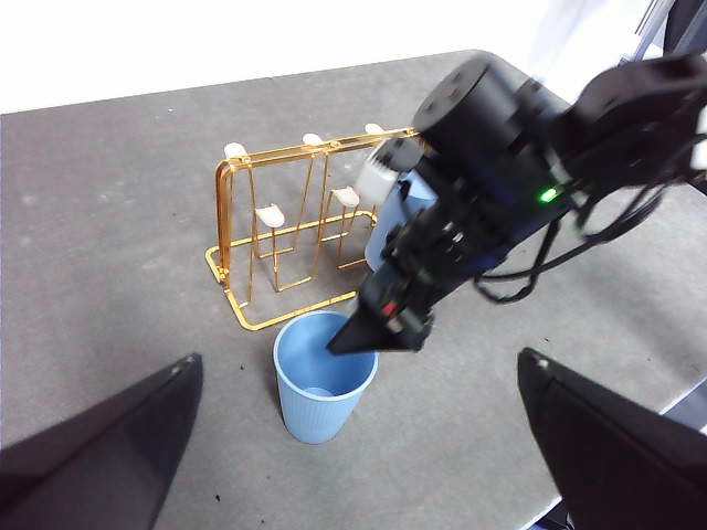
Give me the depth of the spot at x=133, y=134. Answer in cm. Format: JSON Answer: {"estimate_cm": 71.7}
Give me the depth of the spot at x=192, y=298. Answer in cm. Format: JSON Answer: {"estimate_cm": 54.3}
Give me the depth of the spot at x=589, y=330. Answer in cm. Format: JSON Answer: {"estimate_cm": 60.7}
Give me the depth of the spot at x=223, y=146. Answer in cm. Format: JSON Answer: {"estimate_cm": 73.2}
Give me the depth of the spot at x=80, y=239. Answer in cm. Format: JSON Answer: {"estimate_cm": 57.2}
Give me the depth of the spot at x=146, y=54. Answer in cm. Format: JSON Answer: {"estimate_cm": 75.7}
